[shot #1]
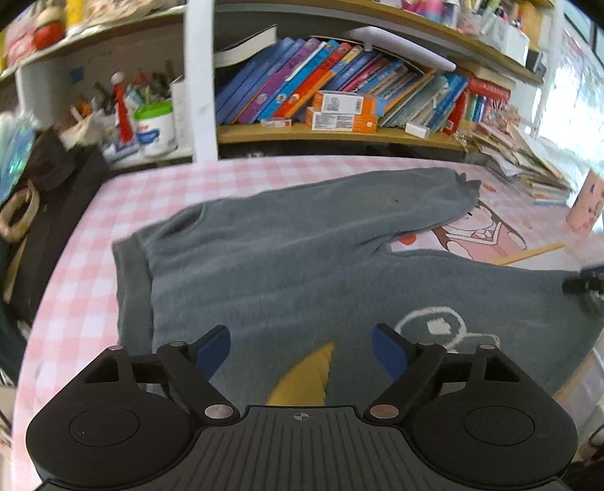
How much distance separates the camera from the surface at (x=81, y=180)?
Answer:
Depth: 33.9 centimetres.
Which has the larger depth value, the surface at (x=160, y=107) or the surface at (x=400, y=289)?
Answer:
The surface at (x=160, y=107) lies farther out.
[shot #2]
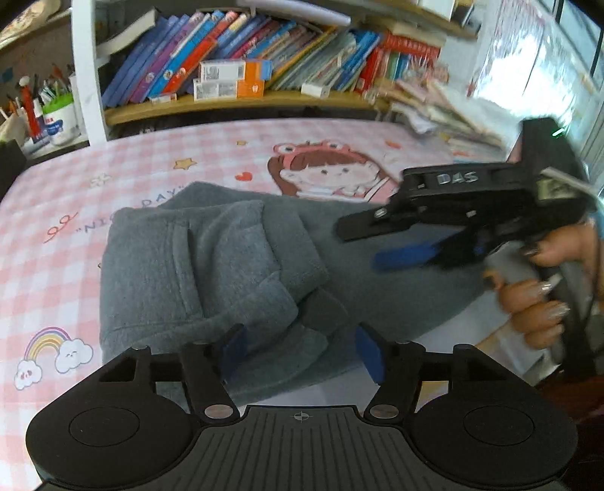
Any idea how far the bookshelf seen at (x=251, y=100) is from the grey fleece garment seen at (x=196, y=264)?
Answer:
Somewhere around 45.1 centimetres.
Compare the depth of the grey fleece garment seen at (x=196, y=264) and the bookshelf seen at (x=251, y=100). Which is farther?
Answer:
The farther one is the bookshelf.
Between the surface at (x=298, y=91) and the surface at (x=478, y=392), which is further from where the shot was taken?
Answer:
It's the surface at (x=298, y=91).
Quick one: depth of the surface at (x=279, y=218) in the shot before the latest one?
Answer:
The surface at (x=279, y=218) in the shot before the latest one sits about 33.2 centimetres away.
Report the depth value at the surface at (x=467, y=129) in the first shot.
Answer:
Approximately 58.8 centimetres.
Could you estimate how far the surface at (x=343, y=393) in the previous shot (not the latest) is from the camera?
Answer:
About 18.7 centimetres from the camera.
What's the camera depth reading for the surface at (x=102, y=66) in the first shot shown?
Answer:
Somewhere near 45.7 centimetres.
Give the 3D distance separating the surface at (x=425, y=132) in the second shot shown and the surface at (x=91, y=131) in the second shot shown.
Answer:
It's about 71.6 centimetres.
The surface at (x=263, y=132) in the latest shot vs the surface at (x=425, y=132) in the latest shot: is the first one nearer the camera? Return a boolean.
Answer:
true
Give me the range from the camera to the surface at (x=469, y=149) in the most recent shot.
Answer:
I'd say 53.4 centimetres.
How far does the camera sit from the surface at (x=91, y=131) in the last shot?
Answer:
Its depth is about 38.2 centimetres.
